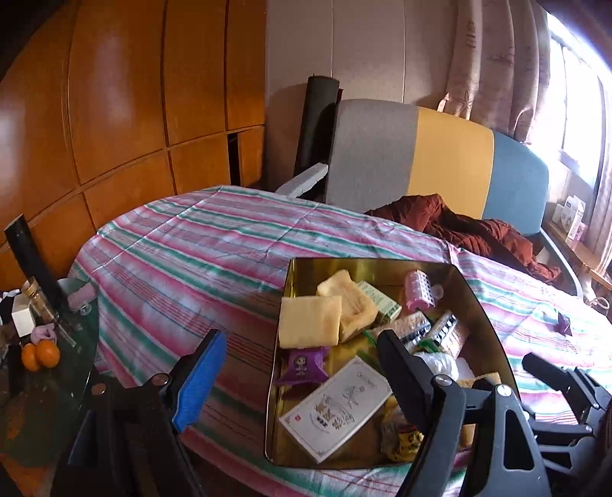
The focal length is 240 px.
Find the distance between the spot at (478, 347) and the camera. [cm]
24.5
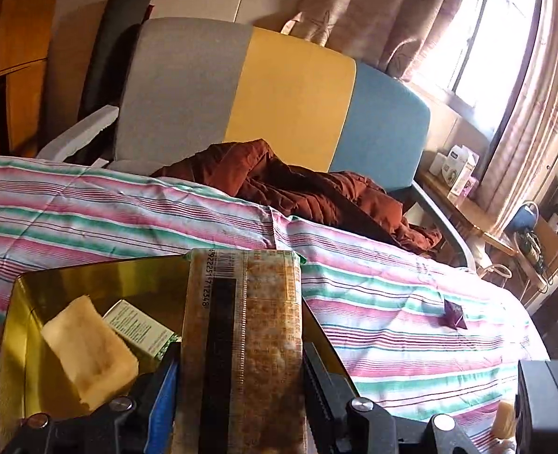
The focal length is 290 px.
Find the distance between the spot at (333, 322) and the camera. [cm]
33.4
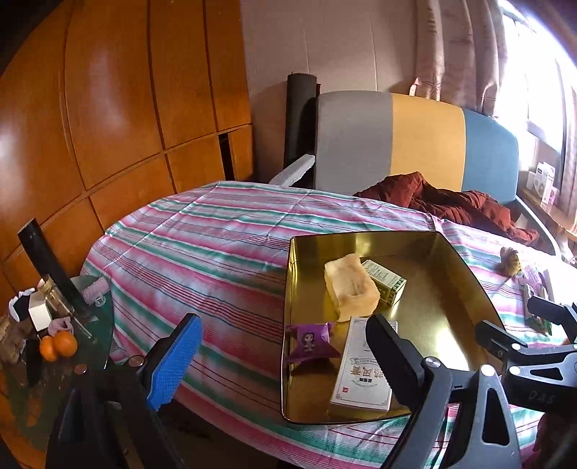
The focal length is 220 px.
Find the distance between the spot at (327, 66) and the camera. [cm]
93.1
